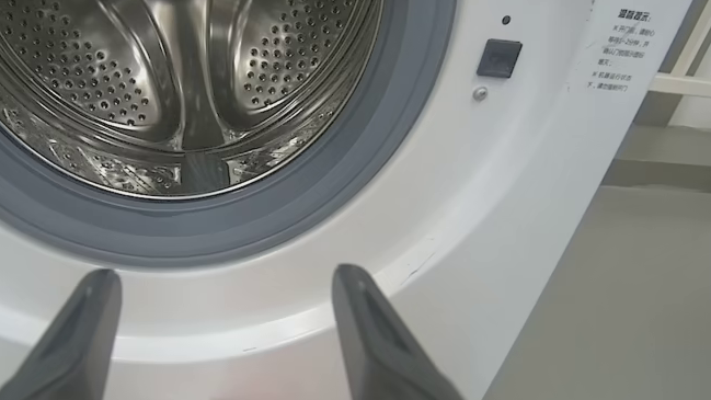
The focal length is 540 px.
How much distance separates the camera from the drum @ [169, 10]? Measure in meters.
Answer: 0.615
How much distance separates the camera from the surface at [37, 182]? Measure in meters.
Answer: 0.341
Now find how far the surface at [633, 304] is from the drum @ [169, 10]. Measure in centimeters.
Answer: 88.1
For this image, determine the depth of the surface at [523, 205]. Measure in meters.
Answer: 0.399
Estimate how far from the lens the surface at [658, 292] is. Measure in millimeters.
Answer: 1059
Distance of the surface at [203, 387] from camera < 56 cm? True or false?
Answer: True.
